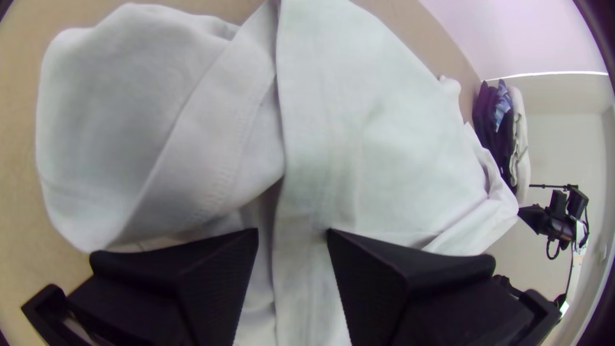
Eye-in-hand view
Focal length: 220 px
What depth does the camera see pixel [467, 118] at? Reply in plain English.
In this image, the depth of pixel [467, 118] is roughly 34.4 cm.
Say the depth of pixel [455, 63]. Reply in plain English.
The distance between the lens and pixel [455, 63] is 33.0 cm.
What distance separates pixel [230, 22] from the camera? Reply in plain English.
From the viewpoint of this photo, pixel [230, 22] is 10.4 cm away.
